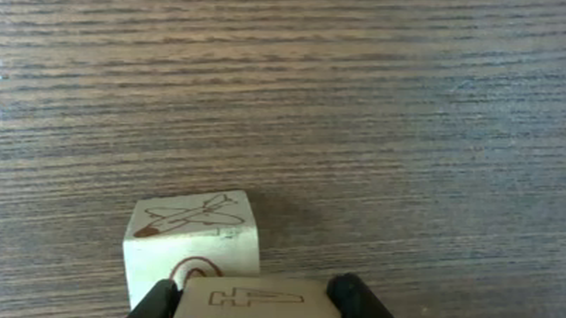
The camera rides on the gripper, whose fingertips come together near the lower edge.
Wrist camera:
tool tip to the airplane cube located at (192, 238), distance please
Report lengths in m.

0.020

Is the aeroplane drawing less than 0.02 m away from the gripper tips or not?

No

